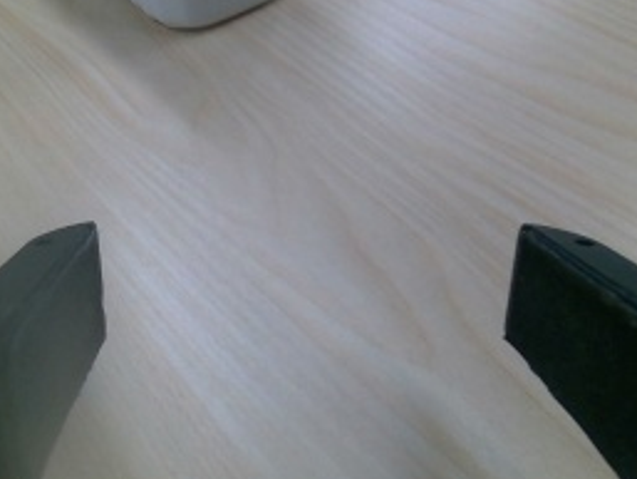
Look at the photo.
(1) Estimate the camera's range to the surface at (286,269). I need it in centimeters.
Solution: 15.7cm
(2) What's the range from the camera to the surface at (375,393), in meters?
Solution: 0.139m
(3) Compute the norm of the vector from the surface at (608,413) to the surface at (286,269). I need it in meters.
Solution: 0.092m
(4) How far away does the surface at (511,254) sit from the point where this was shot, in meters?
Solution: 0.166m
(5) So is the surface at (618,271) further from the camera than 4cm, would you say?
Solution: Yes
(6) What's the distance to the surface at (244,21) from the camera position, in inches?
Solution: 8.9in
